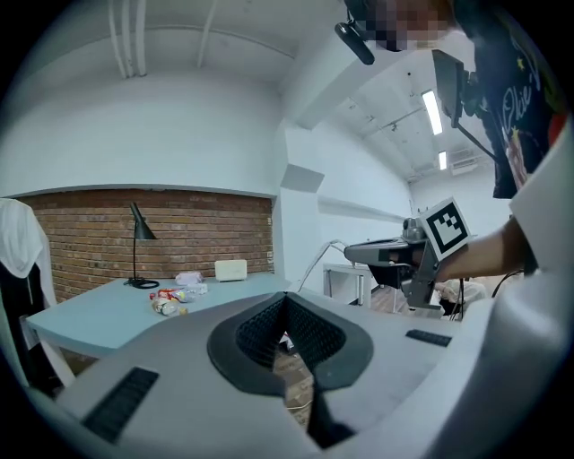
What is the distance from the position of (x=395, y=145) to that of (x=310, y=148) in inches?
117.05

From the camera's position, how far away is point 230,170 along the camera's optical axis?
0.962 metres

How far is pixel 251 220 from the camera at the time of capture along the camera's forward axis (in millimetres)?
1136

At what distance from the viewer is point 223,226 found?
1016mm

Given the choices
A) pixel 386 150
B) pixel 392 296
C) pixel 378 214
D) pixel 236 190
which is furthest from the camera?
pixel 386 150

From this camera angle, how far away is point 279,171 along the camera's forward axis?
1.095 metres

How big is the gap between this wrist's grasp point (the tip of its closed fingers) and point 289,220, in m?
0.991

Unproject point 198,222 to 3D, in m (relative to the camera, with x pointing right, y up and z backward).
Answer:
(-0.652, 0.025, -0.922)

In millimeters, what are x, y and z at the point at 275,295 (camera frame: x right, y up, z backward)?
(-7, -55, -100)

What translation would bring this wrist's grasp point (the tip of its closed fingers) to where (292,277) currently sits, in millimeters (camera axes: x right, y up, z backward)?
(54, -357, -927)

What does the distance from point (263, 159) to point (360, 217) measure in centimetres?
167.2

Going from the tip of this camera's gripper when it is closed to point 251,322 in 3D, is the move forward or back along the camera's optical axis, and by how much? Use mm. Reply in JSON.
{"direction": "back", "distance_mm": 42}

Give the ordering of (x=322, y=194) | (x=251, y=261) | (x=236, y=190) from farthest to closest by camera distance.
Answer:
(x=322, y=194), (x=251, y=261), (x=236, y=190)

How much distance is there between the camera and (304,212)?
118.0 cm

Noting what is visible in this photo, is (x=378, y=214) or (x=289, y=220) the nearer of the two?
(x=289, y=220)

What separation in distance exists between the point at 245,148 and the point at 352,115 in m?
2.105

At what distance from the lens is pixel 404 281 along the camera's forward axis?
0.168 meters

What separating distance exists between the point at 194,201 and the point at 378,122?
3110 mm

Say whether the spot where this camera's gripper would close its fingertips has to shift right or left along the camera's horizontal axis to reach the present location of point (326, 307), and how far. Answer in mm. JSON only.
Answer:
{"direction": "right", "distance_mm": 20}

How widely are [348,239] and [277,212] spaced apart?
1.143 meters

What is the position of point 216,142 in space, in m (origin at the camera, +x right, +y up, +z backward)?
(-0.552, 0.680, -0.923)

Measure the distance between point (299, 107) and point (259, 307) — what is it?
1526 mm

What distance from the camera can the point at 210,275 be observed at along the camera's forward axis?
91.3 cm

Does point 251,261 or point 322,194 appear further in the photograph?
point 322,194

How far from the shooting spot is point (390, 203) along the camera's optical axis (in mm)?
2478

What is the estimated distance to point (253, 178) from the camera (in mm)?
1052

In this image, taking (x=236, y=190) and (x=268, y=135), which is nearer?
(x=236, y=190)
